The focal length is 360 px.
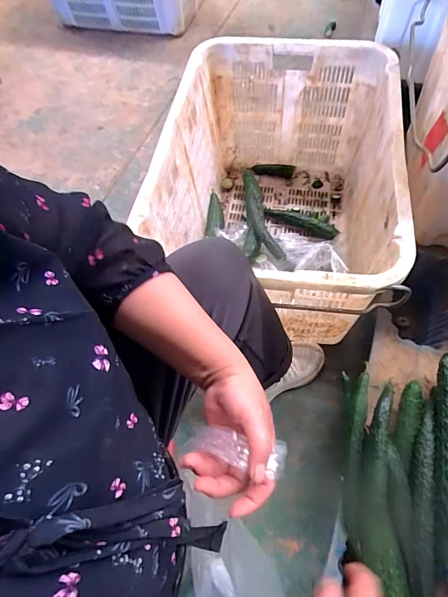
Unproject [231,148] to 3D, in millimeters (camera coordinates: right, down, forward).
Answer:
(27, -461, 1120)

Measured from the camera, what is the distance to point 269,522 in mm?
692

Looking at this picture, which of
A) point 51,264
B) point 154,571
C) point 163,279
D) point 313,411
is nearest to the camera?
point 154,571

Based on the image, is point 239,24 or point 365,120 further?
point 239,24

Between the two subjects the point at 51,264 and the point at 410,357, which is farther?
the point at 410,357

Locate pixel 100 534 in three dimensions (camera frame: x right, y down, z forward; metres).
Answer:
(-0.065, 0.125, 0.192)

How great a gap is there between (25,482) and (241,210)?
0.98m

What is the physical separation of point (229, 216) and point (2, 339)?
0.95 meters

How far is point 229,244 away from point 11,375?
319 millimetres

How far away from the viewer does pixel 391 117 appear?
73.7cm

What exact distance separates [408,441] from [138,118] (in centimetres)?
127.4

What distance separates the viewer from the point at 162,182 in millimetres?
704

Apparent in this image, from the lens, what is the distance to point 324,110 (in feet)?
3.24

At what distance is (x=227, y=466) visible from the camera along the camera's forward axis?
34.7cm

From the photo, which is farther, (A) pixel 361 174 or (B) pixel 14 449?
(A) pixel 361 174

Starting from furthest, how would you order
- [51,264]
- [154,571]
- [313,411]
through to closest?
[313,411] > [51,264] > [154,571]

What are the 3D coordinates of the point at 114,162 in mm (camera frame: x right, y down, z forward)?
(-356, -445, 1215)

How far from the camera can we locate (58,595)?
0.512 feet

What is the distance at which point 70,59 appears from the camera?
1.49 m

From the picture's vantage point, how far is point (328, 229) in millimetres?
975

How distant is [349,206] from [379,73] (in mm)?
321

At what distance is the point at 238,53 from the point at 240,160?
30.6cm

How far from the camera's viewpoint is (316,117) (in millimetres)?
1008
